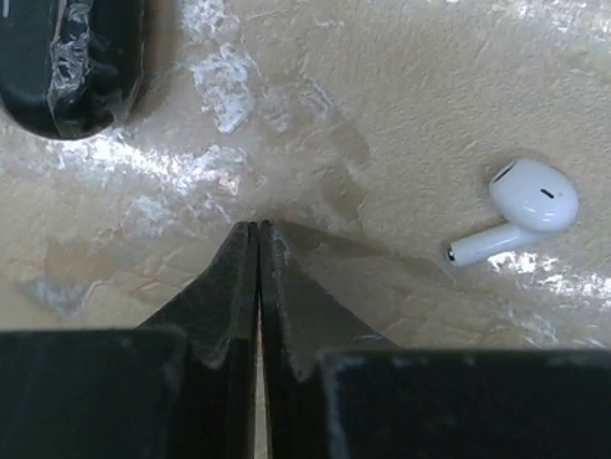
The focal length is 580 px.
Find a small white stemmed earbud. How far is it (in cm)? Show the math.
Position in the image: (533, 194)
Edge pixels: (494, 180), (521, 246)
Apparent size = √((521 − 494)² + (246 − 180)²) = 71 px
True size ≈ 1.7 cm
Depth = focal length × true size ÷ apparent size = 580 × 1.7 ÷ 71 = 13.9 cm
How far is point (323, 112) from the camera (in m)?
0.143
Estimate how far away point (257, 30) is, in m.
0.143
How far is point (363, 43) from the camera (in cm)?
13.8
